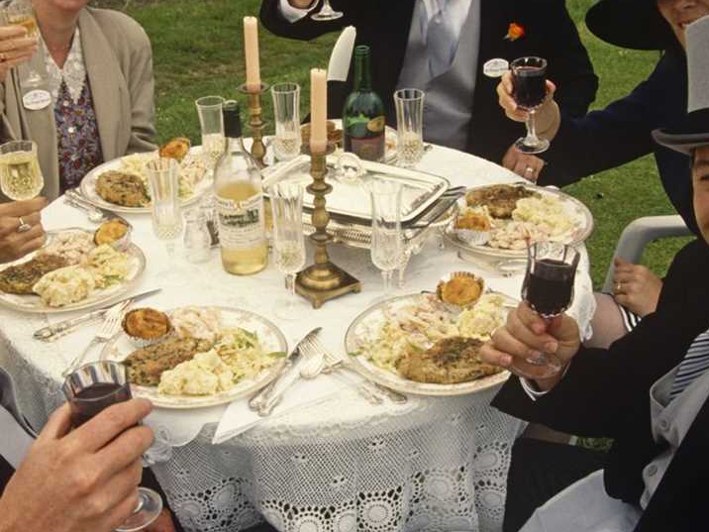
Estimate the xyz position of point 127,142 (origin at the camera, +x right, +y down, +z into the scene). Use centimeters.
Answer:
(-119, -65, 483)

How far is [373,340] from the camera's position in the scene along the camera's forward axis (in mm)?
2747

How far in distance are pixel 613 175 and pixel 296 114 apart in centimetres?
383

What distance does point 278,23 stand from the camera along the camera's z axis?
5045 mm

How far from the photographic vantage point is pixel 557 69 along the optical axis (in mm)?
5069

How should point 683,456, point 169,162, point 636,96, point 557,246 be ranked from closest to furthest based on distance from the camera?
point 683,456 → point 557,246 → point 169,162 → point 636,96

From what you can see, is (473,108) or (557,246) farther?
(473,108)

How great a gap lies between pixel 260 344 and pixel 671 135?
1.31 metres

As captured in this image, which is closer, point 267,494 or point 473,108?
point 267,494

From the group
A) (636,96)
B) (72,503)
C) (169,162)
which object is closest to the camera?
(72,503)

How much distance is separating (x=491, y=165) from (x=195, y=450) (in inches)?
79.9

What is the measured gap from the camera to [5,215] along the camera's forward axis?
290 cm

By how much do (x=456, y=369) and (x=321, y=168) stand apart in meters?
0.78

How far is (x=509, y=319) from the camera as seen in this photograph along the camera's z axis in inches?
102

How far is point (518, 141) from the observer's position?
14.1 ft

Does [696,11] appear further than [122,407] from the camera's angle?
Yes

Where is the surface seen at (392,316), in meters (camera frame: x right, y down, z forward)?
(0.12, 0.16, 2.87)

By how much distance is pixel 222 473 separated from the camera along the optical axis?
267 cm

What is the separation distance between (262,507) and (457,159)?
2.02 meters

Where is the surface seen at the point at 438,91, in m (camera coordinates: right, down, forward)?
(0.46, -0.96, 5.05)

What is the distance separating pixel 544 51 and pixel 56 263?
303 centimetres

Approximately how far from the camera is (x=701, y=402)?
238 centimetres

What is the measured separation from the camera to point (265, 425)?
96.6 inches
